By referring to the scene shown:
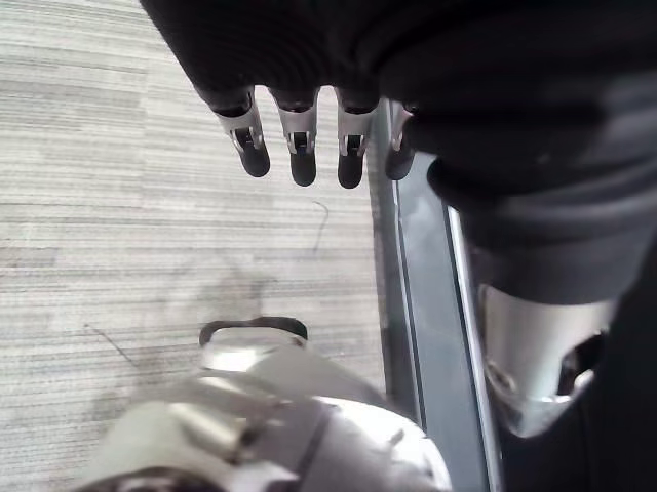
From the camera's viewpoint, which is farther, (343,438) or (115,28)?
(115,28)

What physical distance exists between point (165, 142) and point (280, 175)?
22.0 centimetres

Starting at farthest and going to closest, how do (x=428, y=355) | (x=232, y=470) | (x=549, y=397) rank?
(x=428, y=355) → (x=232, y=470) → (x=549, y=397)

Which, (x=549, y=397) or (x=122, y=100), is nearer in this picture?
(x=549, y=397)

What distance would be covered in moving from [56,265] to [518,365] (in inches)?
26.41

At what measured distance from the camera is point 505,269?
0.069 m

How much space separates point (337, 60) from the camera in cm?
7.5

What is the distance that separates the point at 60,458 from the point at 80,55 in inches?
27.56

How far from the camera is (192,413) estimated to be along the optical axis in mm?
183

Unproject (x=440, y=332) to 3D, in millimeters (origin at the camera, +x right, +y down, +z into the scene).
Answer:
(170, 130, 519)

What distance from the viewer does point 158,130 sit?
0.597 m

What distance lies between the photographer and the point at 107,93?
1.924ft

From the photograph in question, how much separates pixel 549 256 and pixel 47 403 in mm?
681

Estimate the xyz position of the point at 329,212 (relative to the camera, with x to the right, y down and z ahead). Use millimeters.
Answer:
(-18, -87, 649)

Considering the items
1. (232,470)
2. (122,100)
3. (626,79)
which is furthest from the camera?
(122,100)

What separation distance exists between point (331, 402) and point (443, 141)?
0.179 metres

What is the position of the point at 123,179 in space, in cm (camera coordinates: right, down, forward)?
(-38.6, -13.4, 56.5)

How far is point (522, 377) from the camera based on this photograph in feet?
0.271

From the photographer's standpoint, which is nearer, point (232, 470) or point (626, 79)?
point (626, 79)

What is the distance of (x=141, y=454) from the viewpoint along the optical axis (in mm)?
171

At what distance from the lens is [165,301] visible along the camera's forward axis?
1.792ft

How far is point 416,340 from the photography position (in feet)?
1.671

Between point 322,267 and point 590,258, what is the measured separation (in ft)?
1.869
